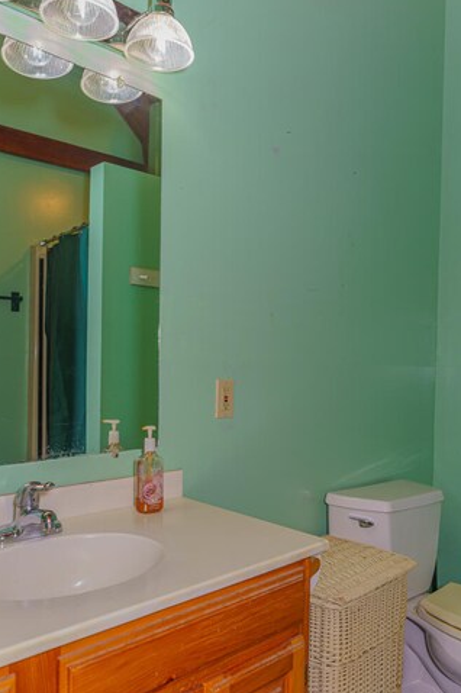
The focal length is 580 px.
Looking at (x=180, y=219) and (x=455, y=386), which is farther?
(x=455, y=386)

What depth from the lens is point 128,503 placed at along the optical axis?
147cm

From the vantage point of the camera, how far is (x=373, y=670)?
65.2 inches

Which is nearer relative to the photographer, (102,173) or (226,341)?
(102,173)

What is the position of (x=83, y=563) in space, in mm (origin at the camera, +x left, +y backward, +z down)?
(328, -1238, 482)

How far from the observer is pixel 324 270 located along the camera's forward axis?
2.11m

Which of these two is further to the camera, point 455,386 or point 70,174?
point 455,386

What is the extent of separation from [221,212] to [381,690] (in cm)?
150

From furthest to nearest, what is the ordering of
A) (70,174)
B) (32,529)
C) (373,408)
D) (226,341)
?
(373,408) → (226,341) → (70,174) → (32,529)

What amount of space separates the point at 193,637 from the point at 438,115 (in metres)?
2.48

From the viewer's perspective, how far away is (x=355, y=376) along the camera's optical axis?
7.34 feet

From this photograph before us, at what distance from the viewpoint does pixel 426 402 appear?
262 centimetres

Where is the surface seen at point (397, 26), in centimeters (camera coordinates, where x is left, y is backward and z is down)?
(-67, -246, -128)

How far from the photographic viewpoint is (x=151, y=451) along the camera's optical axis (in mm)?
1481

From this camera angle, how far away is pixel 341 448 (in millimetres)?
2169

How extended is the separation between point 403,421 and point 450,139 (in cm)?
127

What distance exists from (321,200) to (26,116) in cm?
109

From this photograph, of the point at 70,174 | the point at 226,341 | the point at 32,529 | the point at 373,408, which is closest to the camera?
the point at 32,529

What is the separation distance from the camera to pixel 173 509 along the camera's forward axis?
1488mm

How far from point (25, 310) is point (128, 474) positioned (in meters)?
0.50

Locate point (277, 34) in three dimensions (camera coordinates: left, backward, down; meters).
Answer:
(-0.14, -1.92, -0.99)

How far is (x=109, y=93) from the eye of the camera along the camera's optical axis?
1498 mm

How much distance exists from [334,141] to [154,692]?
1857 millimetres
